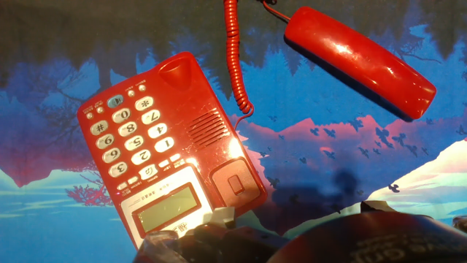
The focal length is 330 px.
The overall length of the handset works out to 19.5 centimeters.
The distance separating the telephone at (157,146) and the handset at (362,60) is roughly 25.7 centimeters.
The handset is approximately 6.0 centimeters in width.
The scene depth at the handset is 38.4 centimeters.
